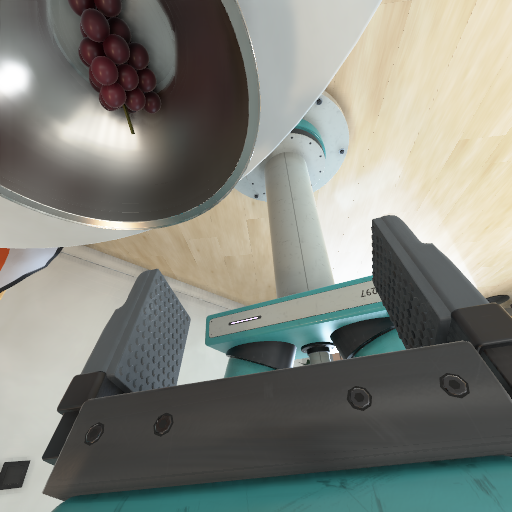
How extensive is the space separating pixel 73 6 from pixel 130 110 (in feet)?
0.239

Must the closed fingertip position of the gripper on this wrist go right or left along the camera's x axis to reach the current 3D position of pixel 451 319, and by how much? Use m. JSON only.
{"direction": "right", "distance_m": 0.044}

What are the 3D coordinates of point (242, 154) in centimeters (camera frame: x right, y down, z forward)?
(-1.0, -7.3, 19.7)

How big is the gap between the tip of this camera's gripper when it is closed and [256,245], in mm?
1614

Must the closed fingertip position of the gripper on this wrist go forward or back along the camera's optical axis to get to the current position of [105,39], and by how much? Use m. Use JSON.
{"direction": "forward", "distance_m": 0.068}

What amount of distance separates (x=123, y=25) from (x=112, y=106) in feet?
0.186

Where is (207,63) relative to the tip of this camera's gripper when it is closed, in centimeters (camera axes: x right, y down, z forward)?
(-4.4, -16.1, 8.7)

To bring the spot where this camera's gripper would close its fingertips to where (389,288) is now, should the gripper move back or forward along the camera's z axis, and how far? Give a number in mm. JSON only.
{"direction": "back", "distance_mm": 23}

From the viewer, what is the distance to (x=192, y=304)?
2072mm

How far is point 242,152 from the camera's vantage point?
0.196 meters

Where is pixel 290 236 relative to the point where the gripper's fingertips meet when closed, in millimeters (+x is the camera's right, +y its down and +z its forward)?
(96, -67, 683)

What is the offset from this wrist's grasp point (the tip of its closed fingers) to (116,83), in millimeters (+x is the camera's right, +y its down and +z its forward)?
(-114, -143, 82)

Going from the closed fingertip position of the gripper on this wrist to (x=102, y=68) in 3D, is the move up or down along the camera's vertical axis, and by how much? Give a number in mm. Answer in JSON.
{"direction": "up", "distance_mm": 143}

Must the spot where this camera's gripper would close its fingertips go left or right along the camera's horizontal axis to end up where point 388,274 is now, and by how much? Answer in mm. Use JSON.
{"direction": "right", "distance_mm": 44}

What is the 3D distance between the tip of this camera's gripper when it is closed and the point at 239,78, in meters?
0.138

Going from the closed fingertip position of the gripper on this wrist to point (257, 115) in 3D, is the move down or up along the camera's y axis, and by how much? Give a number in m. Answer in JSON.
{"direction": "up", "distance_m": 0.097}

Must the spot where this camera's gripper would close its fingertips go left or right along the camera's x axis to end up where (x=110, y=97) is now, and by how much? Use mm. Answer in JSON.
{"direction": "left", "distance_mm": 117}

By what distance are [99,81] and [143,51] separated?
4.5 cm

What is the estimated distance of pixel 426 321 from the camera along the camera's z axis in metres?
0.080

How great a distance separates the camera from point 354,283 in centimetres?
58.9
